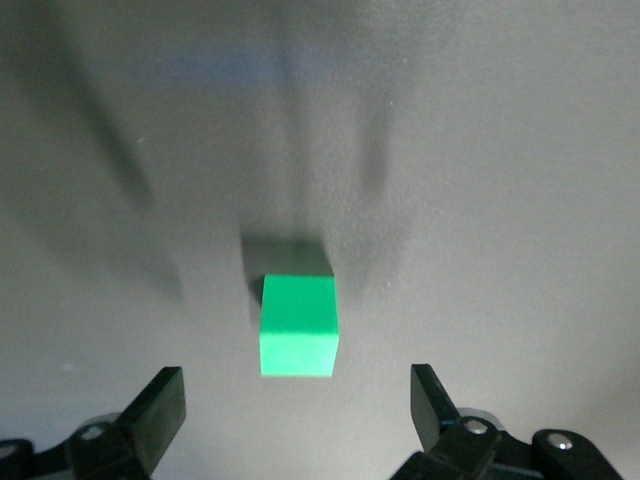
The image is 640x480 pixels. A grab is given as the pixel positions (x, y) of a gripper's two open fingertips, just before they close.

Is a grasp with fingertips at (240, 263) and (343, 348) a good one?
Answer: Yes

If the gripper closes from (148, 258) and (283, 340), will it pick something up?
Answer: No

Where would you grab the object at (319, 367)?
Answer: [[243, 311], [357, 311]]

